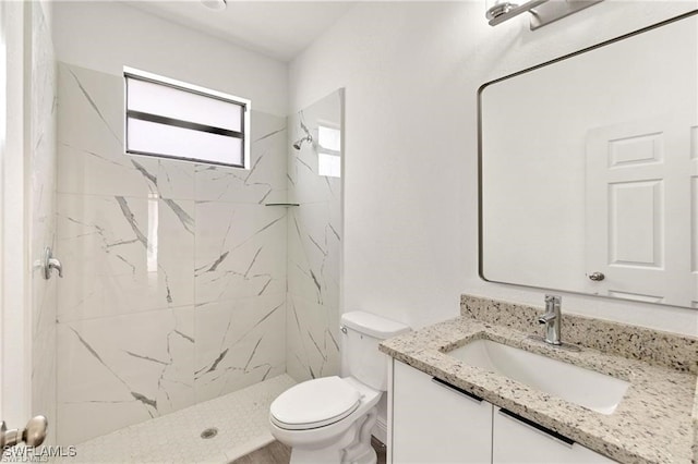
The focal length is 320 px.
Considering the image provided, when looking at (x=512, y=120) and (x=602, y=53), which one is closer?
(x=602, y=53)

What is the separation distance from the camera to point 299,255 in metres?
2.51

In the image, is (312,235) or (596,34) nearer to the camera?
(596,34)

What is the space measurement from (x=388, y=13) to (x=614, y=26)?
1.13 meters

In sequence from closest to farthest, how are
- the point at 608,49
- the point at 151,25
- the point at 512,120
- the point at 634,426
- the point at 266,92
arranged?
the point at 634,426 < the point at 608,49 < the point at 512,120 < the point at 151,25 < the point at 266,92

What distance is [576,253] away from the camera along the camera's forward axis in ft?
3.64

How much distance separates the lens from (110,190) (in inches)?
75.7

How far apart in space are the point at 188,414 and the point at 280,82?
256 cm

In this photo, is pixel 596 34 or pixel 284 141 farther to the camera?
pixel 284 141

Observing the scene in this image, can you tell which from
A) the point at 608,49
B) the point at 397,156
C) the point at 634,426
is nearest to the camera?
the point at 634,426

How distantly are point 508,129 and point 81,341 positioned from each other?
251 cm

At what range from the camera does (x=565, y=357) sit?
3.29 feet

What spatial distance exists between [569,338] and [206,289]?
7.00 ft

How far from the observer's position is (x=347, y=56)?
80.7 inches

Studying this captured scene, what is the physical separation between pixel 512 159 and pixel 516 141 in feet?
0.24

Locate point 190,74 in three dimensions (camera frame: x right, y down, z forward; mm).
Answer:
(-1100, -1092, 2201)

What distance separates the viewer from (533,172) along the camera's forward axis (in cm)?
122

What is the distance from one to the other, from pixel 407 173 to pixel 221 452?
73.0 inches

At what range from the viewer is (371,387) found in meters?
1.64

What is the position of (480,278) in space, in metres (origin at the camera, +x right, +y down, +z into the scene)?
(0.57, 0.20, 1.37)

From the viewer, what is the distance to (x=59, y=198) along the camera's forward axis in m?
1.77

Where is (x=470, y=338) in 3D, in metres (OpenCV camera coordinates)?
(0.45, 0.39, 1.18)

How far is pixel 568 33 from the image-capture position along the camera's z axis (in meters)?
1.11
